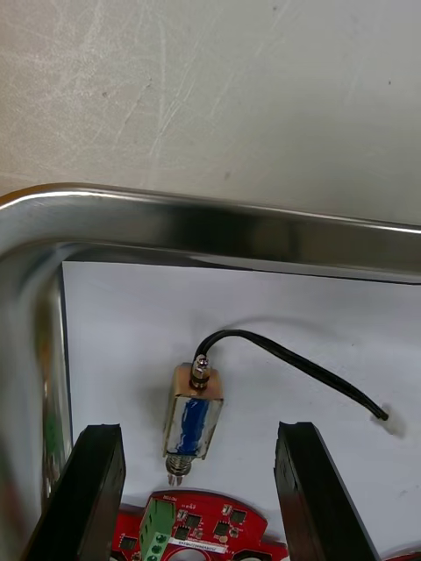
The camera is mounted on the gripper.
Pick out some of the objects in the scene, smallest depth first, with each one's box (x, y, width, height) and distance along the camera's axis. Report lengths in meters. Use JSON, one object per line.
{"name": "shiny metal tray", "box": [0, 184, 421, 375], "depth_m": 0.073}
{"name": "small metal solenoid", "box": [163, 355, 61, 131], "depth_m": 0.109}
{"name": "white paper sheet", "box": [65, 262, 356, 289], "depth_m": 0.114}
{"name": "red circuit board", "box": [112, 490, 176, 71], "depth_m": 0.146}

